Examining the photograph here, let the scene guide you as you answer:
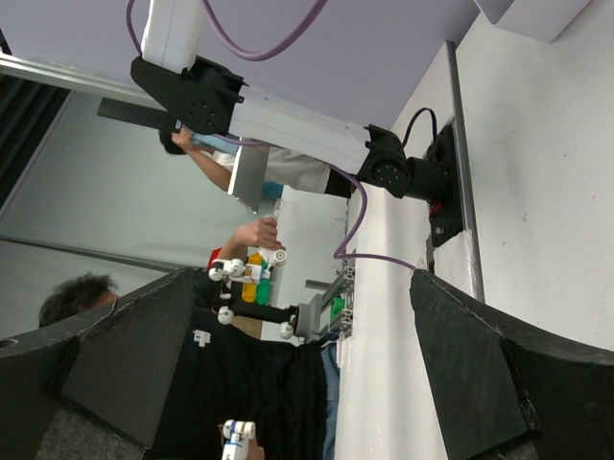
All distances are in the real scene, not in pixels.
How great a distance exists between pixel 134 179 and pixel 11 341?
3.09 m

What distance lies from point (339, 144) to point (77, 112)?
3.24 metres

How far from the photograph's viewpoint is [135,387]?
102 millimetres

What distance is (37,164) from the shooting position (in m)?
2.76

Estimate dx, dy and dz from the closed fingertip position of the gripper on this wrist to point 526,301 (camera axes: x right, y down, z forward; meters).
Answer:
(0.222, 0.057, 0.233)

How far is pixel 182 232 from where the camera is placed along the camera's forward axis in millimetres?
2769

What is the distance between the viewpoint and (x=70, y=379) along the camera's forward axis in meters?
0.07

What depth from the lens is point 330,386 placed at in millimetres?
1011

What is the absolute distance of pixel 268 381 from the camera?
958 millimetres

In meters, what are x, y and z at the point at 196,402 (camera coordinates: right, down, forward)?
(-0.264, 0.391, 0.835)

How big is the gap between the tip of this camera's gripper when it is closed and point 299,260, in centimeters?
252.4

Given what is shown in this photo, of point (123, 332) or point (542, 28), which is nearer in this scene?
point (123, 332)

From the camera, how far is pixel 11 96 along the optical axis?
101.76 inches

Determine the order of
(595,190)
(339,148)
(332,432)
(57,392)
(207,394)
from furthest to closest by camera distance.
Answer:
(332,432) > (207,394) > (339,148) > (595,190) > (57,392)

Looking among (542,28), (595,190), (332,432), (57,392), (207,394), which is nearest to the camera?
(57,392)

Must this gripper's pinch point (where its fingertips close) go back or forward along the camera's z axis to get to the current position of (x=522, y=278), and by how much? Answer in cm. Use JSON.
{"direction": "forward", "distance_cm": 24.6}

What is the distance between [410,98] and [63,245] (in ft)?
8.64

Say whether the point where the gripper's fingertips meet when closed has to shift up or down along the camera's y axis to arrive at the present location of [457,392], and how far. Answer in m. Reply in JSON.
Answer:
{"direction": "down", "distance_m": 0.025}

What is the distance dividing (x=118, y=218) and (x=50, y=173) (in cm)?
62.2

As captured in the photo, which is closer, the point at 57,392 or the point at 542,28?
the point at 57,392

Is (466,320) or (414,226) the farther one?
(414,226)

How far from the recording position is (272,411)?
0.93 m

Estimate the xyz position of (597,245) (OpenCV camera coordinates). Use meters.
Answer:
(0.240, 0.015, 0.315)

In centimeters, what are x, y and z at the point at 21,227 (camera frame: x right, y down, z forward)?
(-202.5, -0.5, 257.3)

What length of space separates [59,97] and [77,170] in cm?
68.5

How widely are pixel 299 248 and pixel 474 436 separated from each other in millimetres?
2625

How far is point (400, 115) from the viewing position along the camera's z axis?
867 mm
